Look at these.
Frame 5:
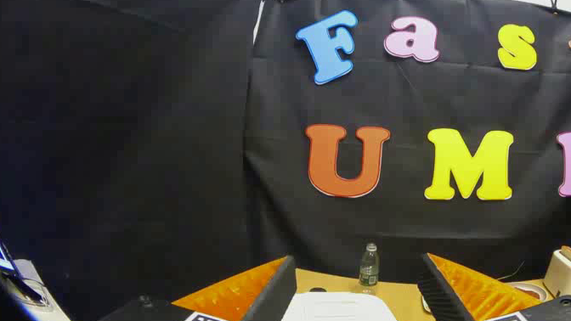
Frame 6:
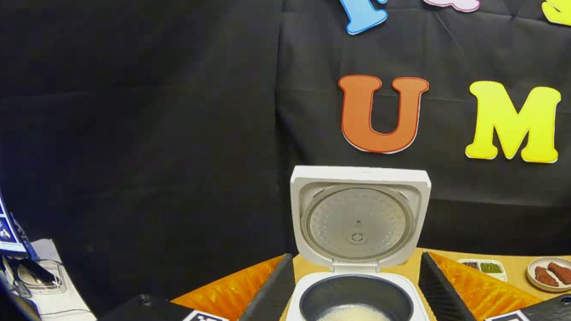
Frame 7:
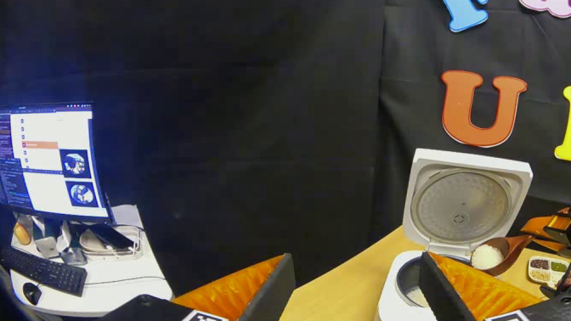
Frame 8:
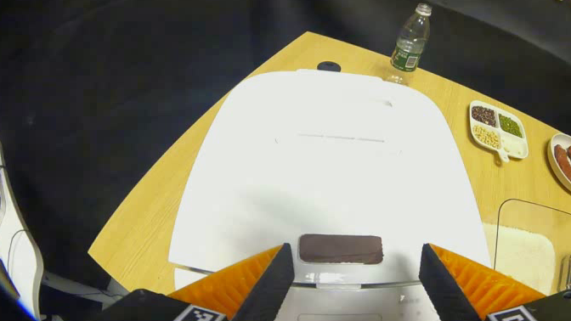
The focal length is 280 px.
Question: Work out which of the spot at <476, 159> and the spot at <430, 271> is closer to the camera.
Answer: the spot at <430, 271>

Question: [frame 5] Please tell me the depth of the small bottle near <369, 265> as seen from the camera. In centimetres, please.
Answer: about 68.6 cm

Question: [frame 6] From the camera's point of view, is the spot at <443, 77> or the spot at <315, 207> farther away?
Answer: the spot at <443, 77>

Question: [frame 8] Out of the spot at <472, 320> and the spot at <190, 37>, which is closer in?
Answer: the spot at <472, 320>

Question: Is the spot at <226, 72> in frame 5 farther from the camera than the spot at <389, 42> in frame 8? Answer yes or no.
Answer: yes

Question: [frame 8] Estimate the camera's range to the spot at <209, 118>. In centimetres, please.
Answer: about 46.2 cm

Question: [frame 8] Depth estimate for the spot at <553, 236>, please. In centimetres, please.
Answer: about 23.3 cm

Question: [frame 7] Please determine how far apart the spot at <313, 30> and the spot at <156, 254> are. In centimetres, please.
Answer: about 97.9 cm

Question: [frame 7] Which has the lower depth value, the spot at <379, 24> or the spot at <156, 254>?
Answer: the spot at <156, 254>

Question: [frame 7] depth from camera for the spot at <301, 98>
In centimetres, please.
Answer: about 87.6 cm

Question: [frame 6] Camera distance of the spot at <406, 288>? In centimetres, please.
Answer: about 41.5 cm

